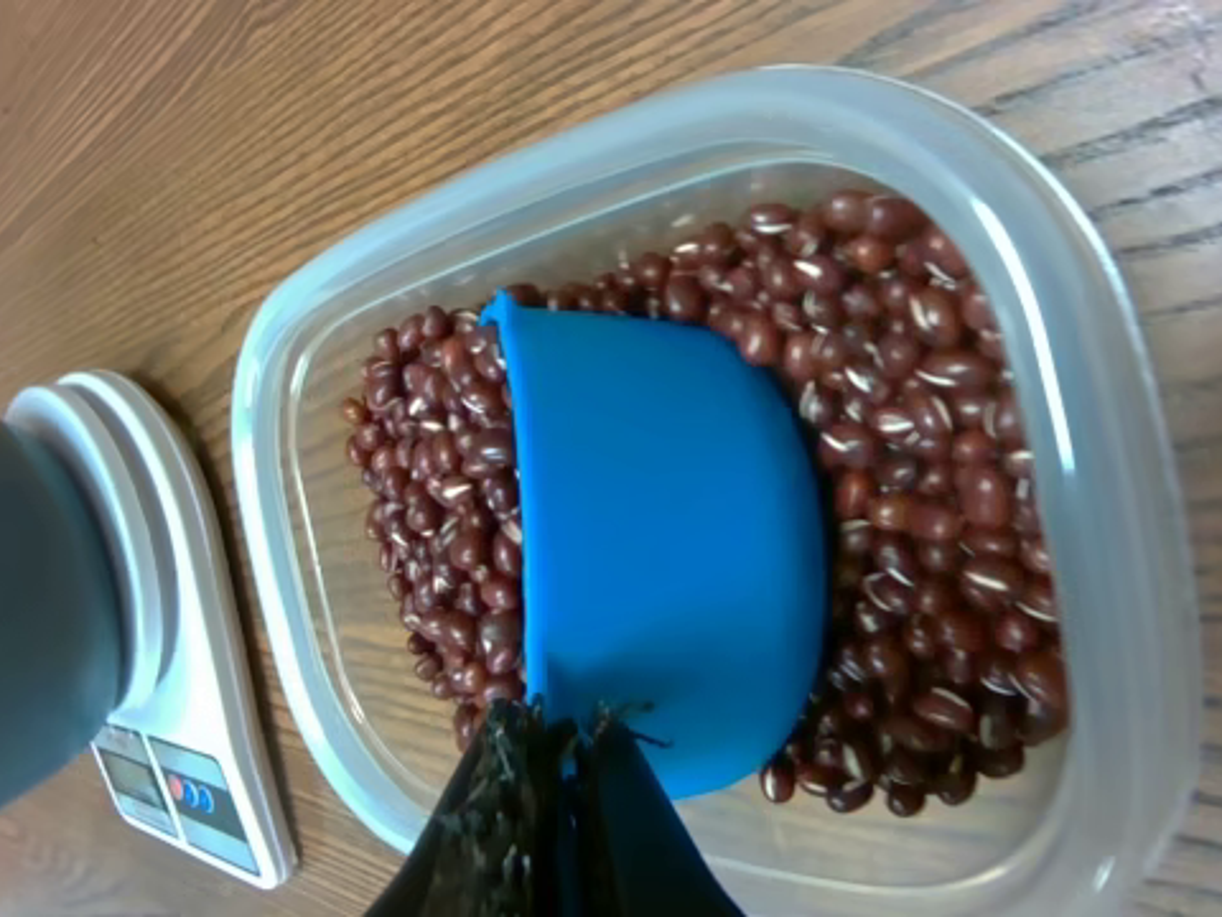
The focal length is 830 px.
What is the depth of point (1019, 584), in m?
0.111
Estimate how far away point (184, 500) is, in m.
0.317
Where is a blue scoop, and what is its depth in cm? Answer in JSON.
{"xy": [670, 497], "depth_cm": 11.1}
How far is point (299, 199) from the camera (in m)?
0.270
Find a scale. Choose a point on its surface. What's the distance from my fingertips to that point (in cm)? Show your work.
Where the fingertips would meet: pixel (579, 757), depth ~ 9.5 cm
Scale: pixel (184, 762), depth ~ 34.9 cm
Forward = object depth - fingertip depth = 34.9 - 9.5 = 25.4 cm
Right of the fingertips ~ -16.8 cm
Down from the fingertips ~ 9.7 cm
Straight-line distance = sqrt(forward**2 + right**2 + down**2) = sqrt(25.4**2 + (-16.8)**2 + 9.7**2) = 32.0 cm
